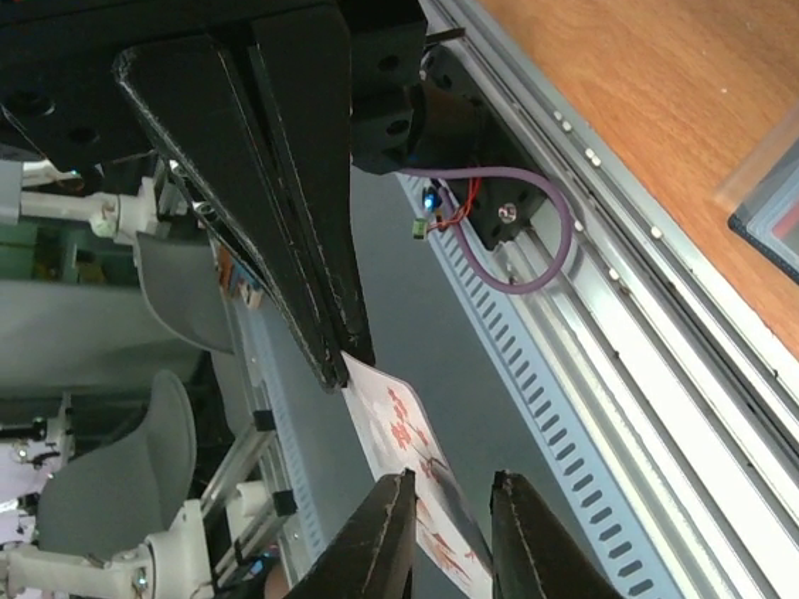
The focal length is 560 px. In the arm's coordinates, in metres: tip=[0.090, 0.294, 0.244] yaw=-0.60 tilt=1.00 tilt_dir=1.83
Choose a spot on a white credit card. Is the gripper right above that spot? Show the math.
White credit card: pixel (394, 434)
Going straight down, the gripper lands at: (456, 499)
Gap right in the image ≈ -0.023 m
Gap up in the image ≈ 0.009 m
Image right, in the arm's axes = (cos(yaw), sin(yaw)) = (cos(-0.60), sin(-0.60)) = (0.825, -0.565)
Image up, in the arm's axes = (-sin(yaw), cos(yaw)) = (0.565, 0.825)
Move = gap right * image right + gap up * image up = -0.023 * (0.825, -0.565) + 0.009 * (0.565, 0.825) = (-0.014, 0.020) m
New position = tip + move = (0.090, 0.294) + (-0.014, 0.020) = (0.076, 0.314) m
Distance to move = sqrt((-0.014)^2 + 0.020^2) = 0.024 m
Lined up (within 0.02 m)? 0.024 >= 0.02, so no
